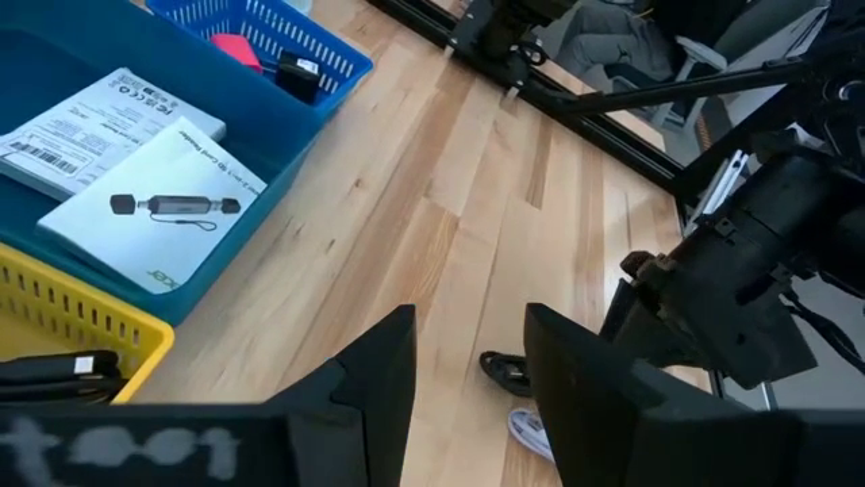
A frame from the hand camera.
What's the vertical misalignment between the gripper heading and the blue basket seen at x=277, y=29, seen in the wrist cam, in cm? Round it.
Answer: Up by 11 cm.
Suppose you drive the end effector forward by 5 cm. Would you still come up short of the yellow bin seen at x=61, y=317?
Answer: Yes.
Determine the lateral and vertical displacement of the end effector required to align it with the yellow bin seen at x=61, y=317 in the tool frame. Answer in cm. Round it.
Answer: Left by 20 cm, down by 5 cm.
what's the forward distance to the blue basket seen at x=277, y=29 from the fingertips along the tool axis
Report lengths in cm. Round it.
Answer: 37 cm.
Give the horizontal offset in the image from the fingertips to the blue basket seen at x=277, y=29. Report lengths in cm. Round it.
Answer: Left by 16 cm.
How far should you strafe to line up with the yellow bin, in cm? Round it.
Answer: Left by 20 cm.
